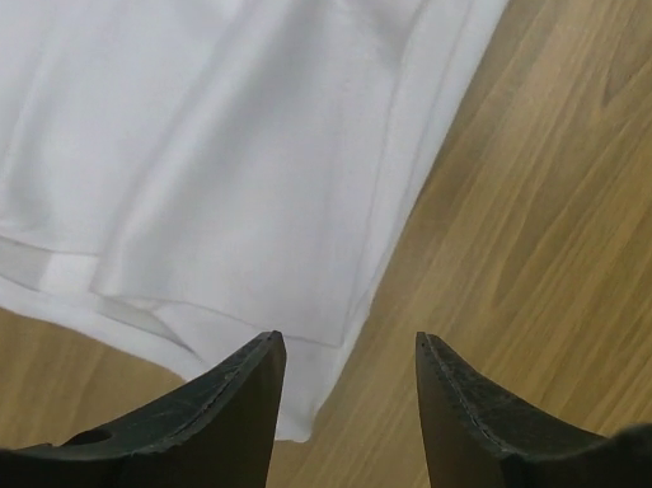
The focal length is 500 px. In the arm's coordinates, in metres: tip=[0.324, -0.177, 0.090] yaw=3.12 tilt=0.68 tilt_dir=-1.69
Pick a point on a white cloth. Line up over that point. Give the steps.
White cloth: pixel (196, 154)
Going straight down, the gripper lands at: (342, 291)
Offset right in the picture ≈ -0.057 m
Offset up in the picture ≈ 0.058 m
Picture right, in the arm's axes = (cos(yaw), sin(yaw)) = (cos(3.12), sin(3.12)) = (-1.000, 0.022)
Picture up, in the arm's axes = (-sin(yaw), cos(yaw)) = (-0.022, -1.000)
Move = offset right × picture right + offset up × picture up = -0.057 × (-1.000, 0.022) + 0.058 × (-0.022, -1.000) = (0.056, -0.059) m
New position = tip + move = (0.324, -0.177) + (0.056, -0.059) = (0.380, -0.236) m
Length of the move = √(0.056² + (-0.059)²) = 0.081 m
Lined up before moving (within 0.02 m)? 0.081 ≥ 0.02, so no
